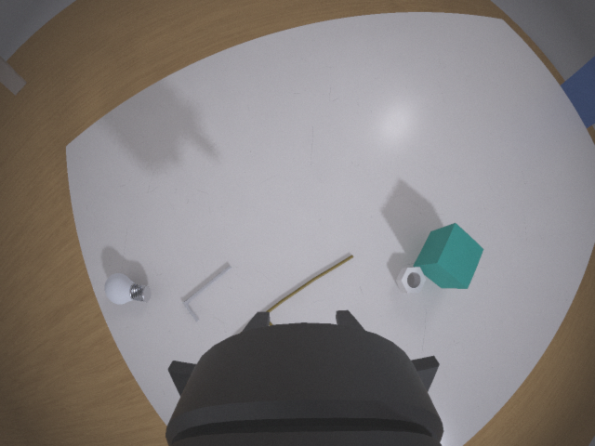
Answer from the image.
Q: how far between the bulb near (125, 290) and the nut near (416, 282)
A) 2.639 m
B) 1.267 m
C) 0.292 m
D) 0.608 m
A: C)
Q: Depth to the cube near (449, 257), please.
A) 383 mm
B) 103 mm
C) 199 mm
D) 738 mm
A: C)
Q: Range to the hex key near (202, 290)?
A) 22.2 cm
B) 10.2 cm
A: A)
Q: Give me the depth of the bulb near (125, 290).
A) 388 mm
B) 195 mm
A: B)
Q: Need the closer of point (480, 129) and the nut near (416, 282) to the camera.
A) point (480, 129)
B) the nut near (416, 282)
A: B)
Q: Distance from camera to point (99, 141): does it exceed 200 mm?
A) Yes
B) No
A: A)
